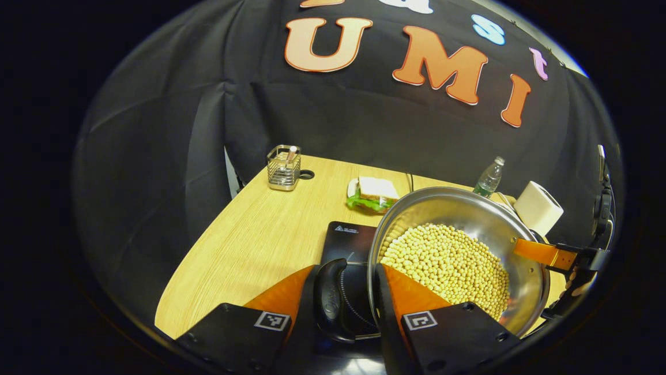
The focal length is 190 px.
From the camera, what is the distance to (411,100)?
0.544 meters

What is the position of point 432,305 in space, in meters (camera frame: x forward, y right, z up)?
(0.070, 0.053, -0.074)

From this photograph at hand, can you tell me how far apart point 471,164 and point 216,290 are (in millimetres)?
886

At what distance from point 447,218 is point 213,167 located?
74.6 centimetres

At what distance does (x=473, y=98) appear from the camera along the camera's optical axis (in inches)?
17.51

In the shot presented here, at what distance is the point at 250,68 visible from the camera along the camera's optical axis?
0.545 m

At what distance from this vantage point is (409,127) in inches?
23.79

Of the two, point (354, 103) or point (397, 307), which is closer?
point (397, 307)

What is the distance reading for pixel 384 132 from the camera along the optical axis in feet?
2.137

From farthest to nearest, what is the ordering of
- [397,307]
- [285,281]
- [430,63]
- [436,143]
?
[436,143] → [430,63] → [285,281] → [397,307]

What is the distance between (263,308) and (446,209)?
0.914 feet

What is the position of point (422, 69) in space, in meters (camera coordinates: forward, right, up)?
(0.458, 0.304, 0.467)

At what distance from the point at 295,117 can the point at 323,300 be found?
726mm

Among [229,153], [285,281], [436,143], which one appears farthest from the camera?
[229,153]

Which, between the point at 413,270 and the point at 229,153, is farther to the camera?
the point at 229,153

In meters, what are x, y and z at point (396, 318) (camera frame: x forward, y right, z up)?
(0.065, 0.030, -0.074)

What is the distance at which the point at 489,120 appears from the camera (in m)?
0.455

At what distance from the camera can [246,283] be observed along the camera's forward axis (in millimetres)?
251

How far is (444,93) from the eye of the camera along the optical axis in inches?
19.01

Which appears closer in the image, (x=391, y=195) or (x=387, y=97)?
(x=391, y=195)

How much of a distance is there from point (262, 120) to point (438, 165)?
76.6 cm

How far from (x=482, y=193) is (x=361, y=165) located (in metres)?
0.453

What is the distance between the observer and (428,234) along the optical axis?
9.36 inches
